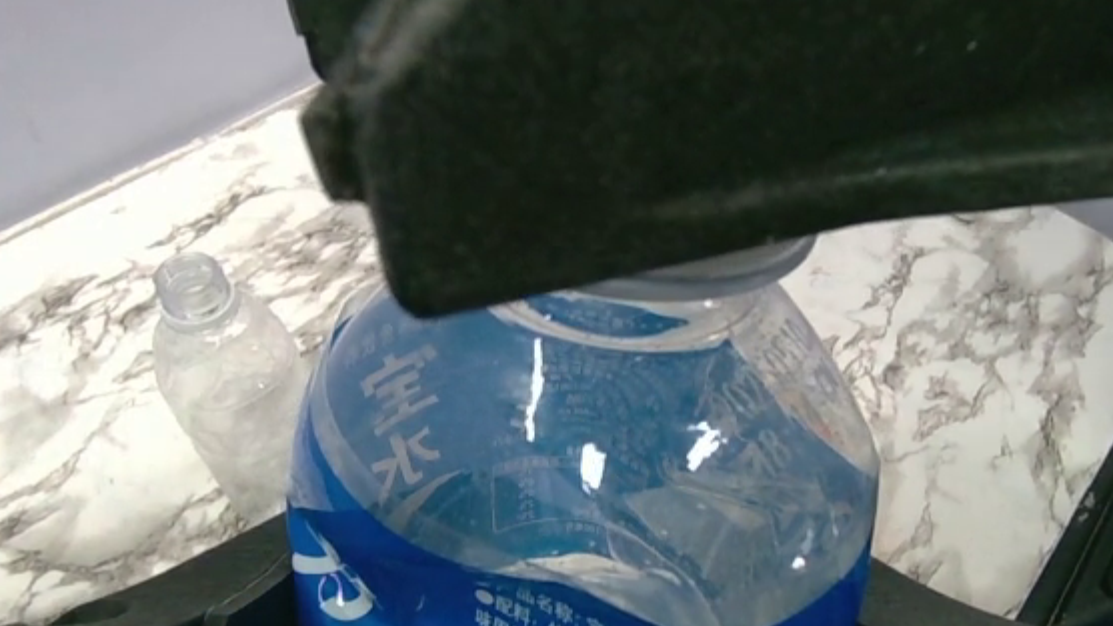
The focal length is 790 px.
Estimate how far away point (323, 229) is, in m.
0.62
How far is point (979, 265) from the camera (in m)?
0.69
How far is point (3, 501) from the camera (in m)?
0.47
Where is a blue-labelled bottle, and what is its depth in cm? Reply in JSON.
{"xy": [579, 509], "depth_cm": 6.9}
